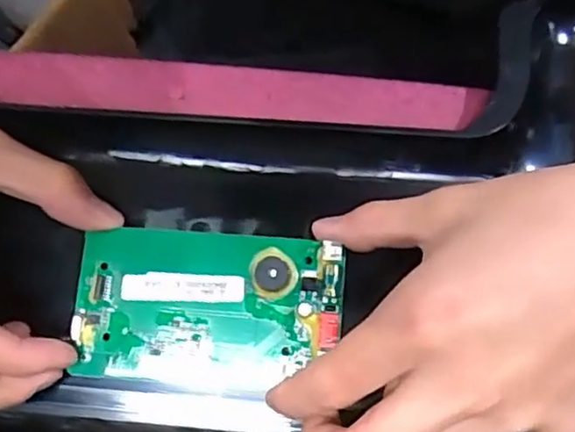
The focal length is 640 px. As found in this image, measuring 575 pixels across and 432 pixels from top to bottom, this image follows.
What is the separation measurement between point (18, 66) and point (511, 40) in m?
0.22

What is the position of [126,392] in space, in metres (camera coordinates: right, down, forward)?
(-0.063, 0.069, 0.251)

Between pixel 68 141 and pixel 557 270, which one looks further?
pixel 68 141

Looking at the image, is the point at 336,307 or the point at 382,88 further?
the point at 382,88

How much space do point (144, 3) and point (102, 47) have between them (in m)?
0.17

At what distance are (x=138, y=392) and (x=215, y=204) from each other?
0.16 metres

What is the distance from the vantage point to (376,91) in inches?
11.22

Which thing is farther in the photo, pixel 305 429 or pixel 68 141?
pixel 68 141

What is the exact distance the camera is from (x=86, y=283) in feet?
0.85

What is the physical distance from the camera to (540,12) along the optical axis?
0.27m

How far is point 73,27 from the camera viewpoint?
0.64m

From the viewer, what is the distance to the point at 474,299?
0.18 meters

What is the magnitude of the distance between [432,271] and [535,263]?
1.16 inches

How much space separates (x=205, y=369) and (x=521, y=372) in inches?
4.77

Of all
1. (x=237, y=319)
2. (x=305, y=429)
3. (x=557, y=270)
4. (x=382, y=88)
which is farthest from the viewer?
(x=382, y=88)

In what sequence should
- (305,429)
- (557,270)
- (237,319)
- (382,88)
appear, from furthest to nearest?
(382,88) > (237,319) > (305,429) > (557,270)

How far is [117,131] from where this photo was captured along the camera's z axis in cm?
28.8

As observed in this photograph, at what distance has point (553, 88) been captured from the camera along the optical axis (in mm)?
267

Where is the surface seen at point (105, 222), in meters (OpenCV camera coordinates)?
(-0.074, 0.003, 0.259)

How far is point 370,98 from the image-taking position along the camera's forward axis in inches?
11.27

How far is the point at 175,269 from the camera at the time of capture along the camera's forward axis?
0.26m

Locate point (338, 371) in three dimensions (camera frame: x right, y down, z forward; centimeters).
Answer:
(1.7, 5.0, 20.5)

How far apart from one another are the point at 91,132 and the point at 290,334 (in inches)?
5.02
